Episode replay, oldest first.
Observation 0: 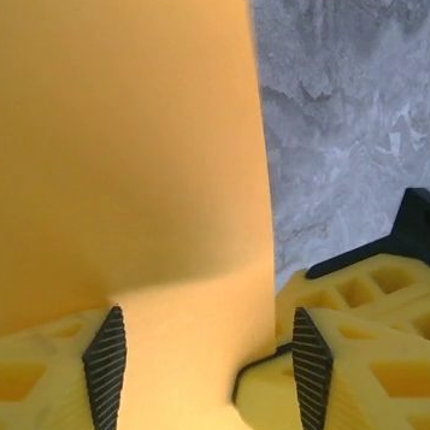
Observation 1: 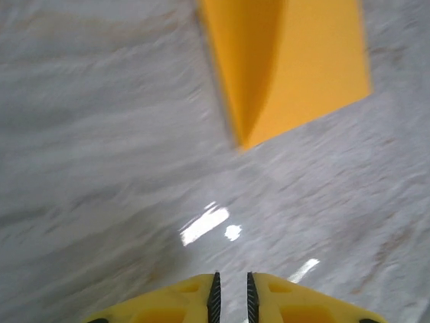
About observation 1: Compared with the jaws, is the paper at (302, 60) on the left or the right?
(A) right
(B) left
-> (A)
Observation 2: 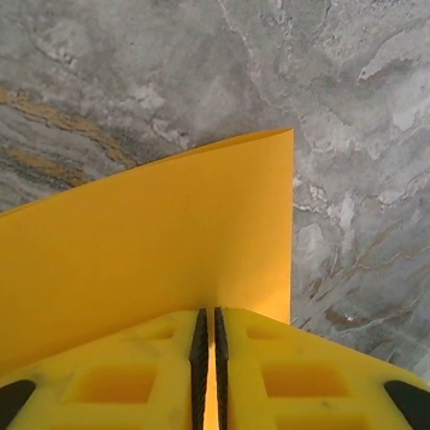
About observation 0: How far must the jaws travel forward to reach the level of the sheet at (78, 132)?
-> 1.0 cm
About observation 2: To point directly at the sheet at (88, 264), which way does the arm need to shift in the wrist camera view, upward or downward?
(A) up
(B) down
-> (A)
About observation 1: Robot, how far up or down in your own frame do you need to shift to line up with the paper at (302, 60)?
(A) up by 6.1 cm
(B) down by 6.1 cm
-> (A)
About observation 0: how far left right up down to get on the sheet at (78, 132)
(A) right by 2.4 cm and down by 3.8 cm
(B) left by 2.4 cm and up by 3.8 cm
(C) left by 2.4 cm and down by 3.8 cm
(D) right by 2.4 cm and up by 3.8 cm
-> (B)
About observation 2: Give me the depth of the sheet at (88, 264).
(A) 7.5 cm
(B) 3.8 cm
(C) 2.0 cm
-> (A)
